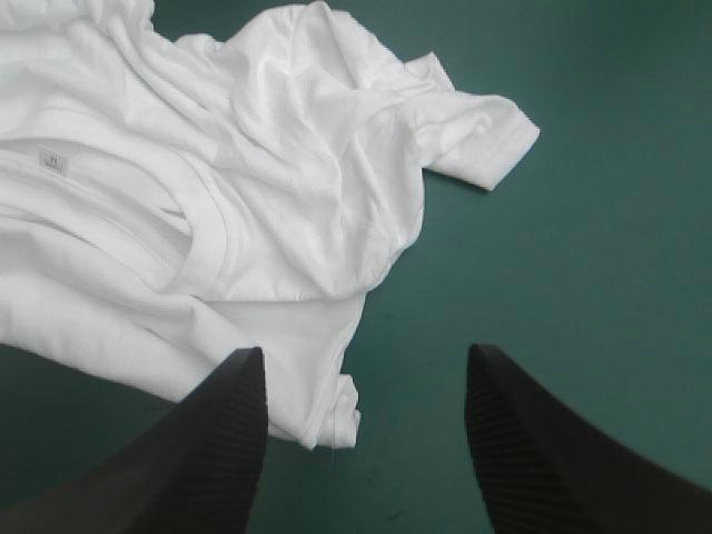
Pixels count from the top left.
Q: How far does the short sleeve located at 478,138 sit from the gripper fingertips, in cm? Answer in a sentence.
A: It's 24.2 cm.
